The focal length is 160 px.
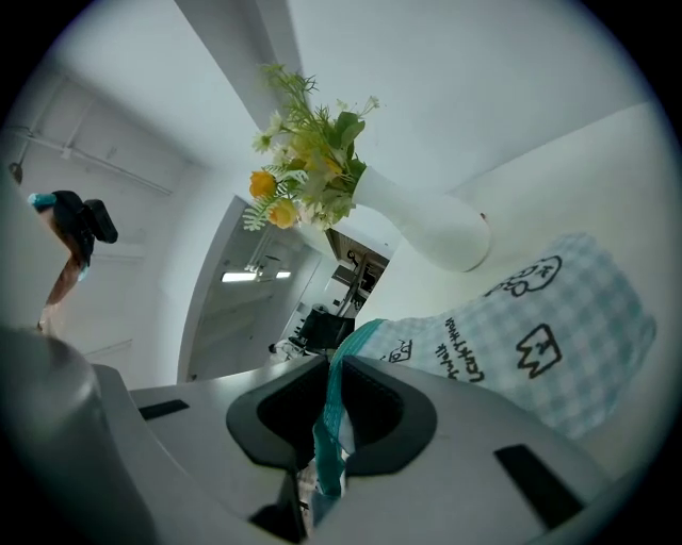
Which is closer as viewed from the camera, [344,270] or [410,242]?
[410,242]

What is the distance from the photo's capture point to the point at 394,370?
7.8 cm

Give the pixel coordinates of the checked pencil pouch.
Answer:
(533, 342)

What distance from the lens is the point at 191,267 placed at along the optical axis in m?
1.304

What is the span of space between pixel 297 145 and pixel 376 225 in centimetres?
104.3

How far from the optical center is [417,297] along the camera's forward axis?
32.5cm

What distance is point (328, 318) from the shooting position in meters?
1.846

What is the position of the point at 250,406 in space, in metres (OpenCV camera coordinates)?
(-0.033, 0.050, 0.047)

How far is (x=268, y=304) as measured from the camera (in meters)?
4.645

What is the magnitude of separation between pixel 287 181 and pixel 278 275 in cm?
479.5

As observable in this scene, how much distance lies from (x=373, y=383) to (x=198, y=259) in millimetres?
1868

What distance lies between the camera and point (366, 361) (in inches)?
3.62

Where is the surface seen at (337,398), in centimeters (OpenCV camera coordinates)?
(0.0, 8.5, 9.6)

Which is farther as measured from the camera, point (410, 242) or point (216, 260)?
point (216, 260)

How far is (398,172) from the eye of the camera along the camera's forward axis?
0.597 meters

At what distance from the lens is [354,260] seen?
3.506 meters

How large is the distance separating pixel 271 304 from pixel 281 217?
4.967 metres

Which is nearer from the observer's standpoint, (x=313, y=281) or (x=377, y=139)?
(x=377, y=139)
